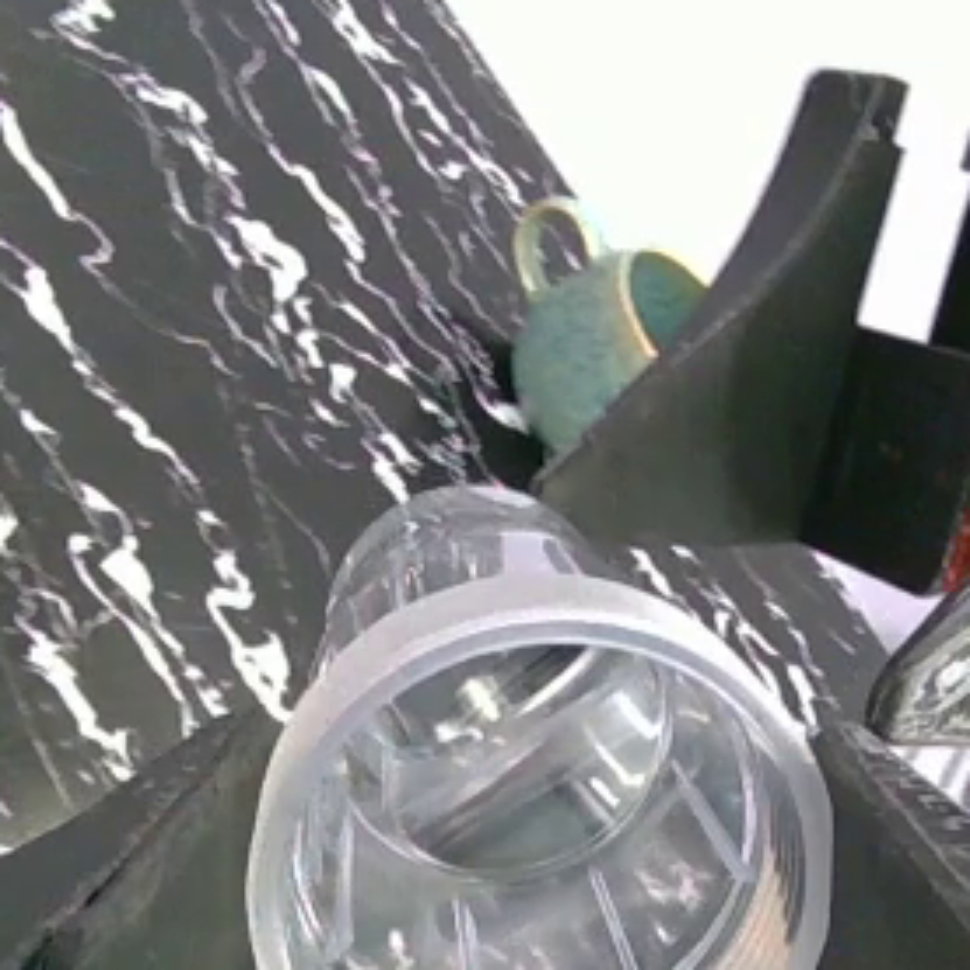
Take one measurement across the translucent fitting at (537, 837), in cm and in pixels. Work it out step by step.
Actual size ≈ 5.8 cm
Edge pixels: (276, 746), (821, 938)
Size in the image = √((821 − 276)² + (938 − 746)²) = 578 px
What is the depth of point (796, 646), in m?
0.770
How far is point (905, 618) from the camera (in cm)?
88.9
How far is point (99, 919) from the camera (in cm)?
9.3
